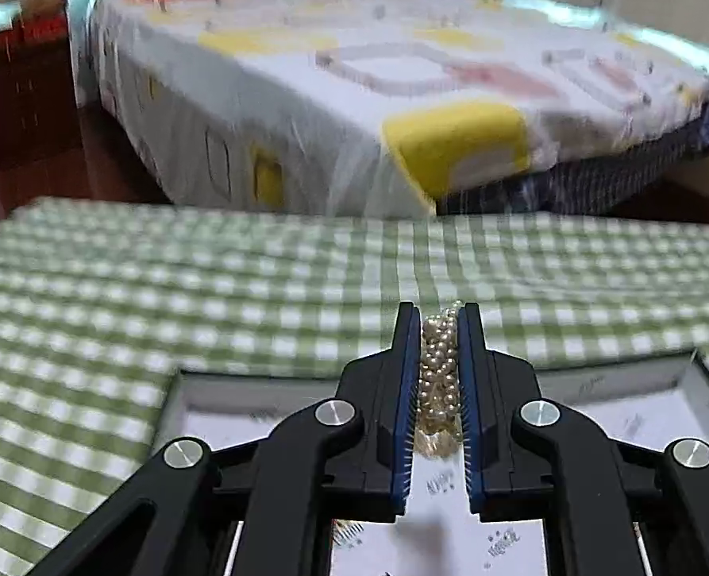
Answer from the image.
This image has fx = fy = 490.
[INFO] camera distance the surface at column 317, row 290 minus the surface at column 334, row 389: 11 centimetres
[INFO] depth reading for the surface at column 163, row 27: 101 centimetres
[INFO] proximity winner the surface at column 640, row 138 vs the surface at column 271, row 347: the surface at column 271, row 347
[INFO] depth reading for the surface at column 337, row 152: 52 centimetres
[INFO] the surface at column 479, row 532 camera distance: 23 centimetres
[INFO] distance from the surface at column 334, row 389 to the surface at column 271, row 347: 8 centimetres
